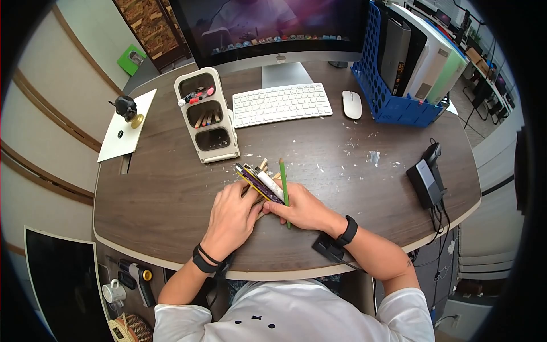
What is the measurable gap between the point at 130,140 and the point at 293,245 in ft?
2.29

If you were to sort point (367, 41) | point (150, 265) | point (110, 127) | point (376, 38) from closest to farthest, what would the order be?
point (376, 38)
point (367, 41)
point (150, 265)
point (110, 127)

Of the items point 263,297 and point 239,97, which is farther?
point 239,97

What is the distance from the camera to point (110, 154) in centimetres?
55.0

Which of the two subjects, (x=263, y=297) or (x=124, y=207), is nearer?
(x=263, y=297)

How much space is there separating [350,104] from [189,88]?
455 mm

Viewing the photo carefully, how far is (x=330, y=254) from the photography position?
0.31 meters

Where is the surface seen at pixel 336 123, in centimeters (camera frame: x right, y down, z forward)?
(21.1, -13.6, 45.2)

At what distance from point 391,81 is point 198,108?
0.51 metres

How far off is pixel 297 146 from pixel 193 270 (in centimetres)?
37.8

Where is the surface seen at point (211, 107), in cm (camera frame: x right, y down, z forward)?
(-14.3, -17.8, 45.4)

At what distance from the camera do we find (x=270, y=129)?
0.47 metres

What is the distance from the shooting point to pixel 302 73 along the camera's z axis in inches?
21.61

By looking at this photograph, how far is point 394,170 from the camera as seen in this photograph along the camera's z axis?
0.38m

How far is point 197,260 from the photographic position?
28.7 cm

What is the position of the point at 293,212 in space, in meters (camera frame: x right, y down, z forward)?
(0.058, 0.076, 0.311)

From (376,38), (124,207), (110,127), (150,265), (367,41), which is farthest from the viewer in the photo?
(110,127)

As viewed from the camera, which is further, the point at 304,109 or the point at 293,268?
the point at 304,109

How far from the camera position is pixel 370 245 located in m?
0.26

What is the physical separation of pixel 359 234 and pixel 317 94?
1.322ft

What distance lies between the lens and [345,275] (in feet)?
1.65

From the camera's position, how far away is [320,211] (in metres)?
0.30

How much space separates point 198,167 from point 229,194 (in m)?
0.17
